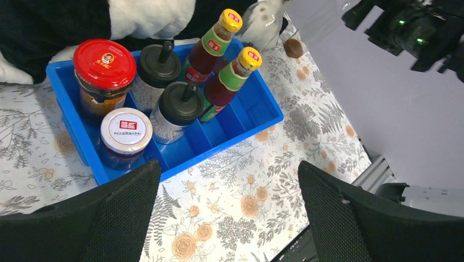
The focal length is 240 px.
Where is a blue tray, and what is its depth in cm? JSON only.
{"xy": [251, 114], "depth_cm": 52.9}
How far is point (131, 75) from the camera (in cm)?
28.4
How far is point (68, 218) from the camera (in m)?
0.064
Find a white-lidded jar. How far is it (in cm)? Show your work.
Location: (126, 128)
Endpoints: (101, 137), (150, 139)
Span in pixels = √((150 - 101)² + (139 - 137)²) = 49 px
True span ≈ 5.7 cm
Distance from the camera = focal length × true span / span in pixels = 240 × 5.7 / 49 = 27.9 cm
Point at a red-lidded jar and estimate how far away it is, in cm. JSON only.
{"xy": [105, 65], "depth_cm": 26.8}
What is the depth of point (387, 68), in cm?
70.7
